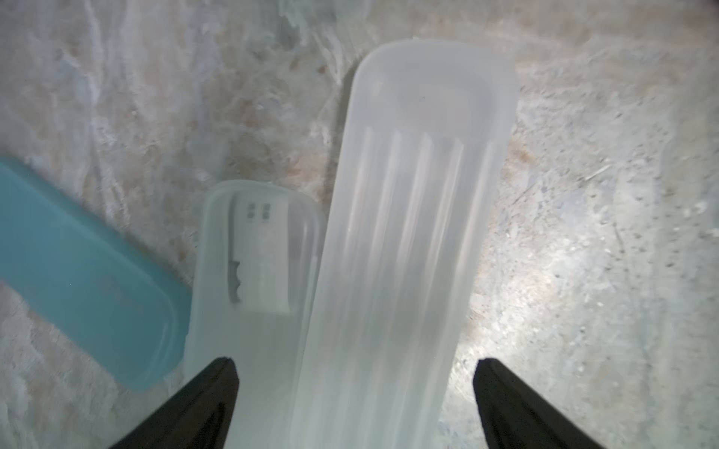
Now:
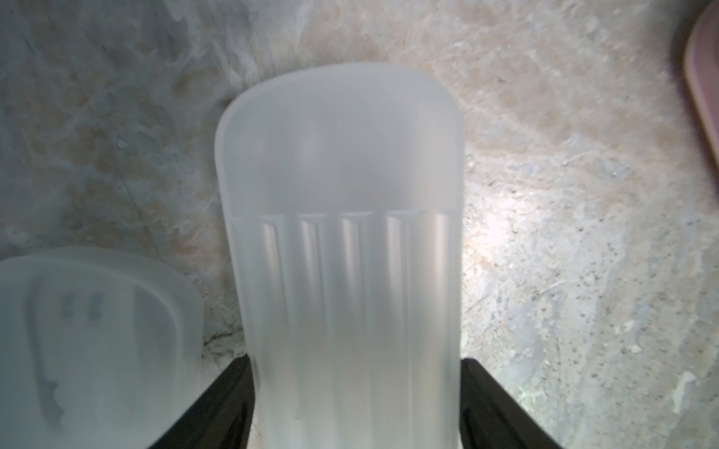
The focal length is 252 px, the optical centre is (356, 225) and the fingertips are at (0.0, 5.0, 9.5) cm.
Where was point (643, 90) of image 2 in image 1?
out of view
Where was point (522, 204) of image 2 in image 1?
[553, 102]
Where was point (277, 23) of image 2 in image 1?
[352, 13]
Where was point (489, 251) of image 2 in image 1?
[528, 146]
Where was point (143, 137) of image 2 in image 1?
[272, 100]
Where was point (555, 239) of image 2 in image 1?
[593, 128]
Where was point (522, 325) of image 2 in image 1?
[572, 212]
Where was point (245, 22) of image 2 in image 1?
[332, 17]
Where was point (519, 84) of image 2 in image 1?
[535, 8]
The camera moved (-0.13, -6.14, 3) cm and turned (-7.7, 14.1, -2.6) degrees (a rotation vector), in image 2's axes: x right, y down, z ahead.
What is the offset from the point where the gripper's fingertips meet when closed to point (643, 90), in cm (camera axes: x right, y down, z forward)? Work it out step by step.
In image 1: out of view, so can't triangulate
Depth by eye ≈ 9.4 cm
Right of the camera ≈ 10.8 cm
Down from the camera ≈ -4.8 cm
From the fingertips = (right, down, depth) - fingertips = (10.8, -4.8, 9.4) - (0.0, 5.0, 9.5) = (10.8, -9.8, -0.1) cm
Between the fingers? no
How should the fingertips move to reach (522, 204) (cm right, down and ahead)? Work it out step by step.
In image 1: (553, 102)
Lens distortion: small
Without the rotation = (553, 102) rotated by (7.7, -14.1, 2.6) degrees = (482, 87)
Parallax in y = 87 - 204 = -117 px
Pixels from centre = 87 - 225 = -138 px
Depth = (focal length · move down - pixels from centre · move ahead) / parallax = (252 · (-6.14) - (-138) · 3) / (-117) = (-1547.28 - (-414)) / (-117) = -1133.28 / (-117) = 9.7 cm
Right of the camera = (x - centre x) · depth / focal length = (522 - 356) · 9.7 / 252 = 6.4 cm
Down from the camera = (y - centre y) · depth / focal length = (204 - 225) · 9.7 / 252 = -0.8 cm
From the fingertips = (right, down, depth) - fingertips = (6.4, -0.8, 9.7) - (0.0, 5.0, 9.5) = (6.4, -5.8, 0.2) cm
Between the fingers? no
